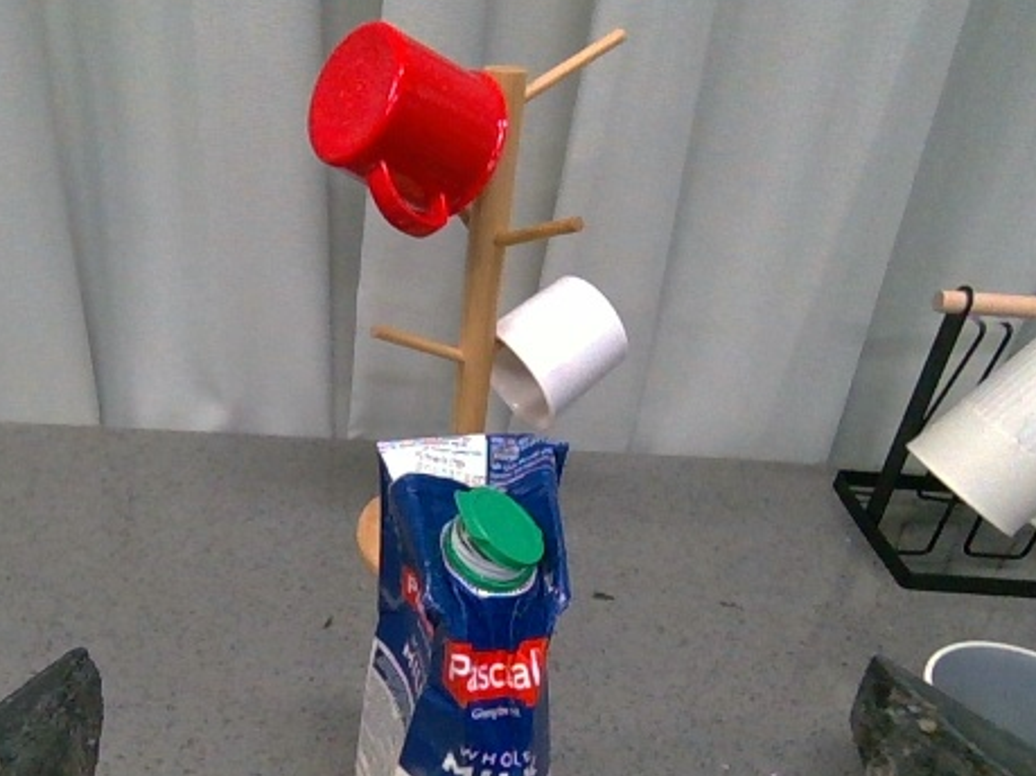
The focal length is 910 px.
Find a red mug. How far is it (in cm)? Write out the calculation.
Position in the image: (411, 120)
Edge pixels: (317, 88), (491, 175)
Span in pixels = √((491 − 317)² + (175 − 88)²) = 195 px
True span ≈ 9.2 cm
Distance from the camera = focal length × true span / span in pixels = 910 × 9.2 / 195 = 42.9 cm
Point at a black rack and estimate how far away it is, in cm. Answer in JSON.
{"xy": [926, 538], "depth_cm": 63.3}
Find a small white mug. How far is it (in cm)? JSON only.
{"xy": [1023, 447], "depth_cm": 51.8}
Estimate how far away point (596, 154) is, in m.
0.59
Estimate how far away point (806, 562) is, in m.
0.62
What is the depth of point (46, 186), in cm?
61.6
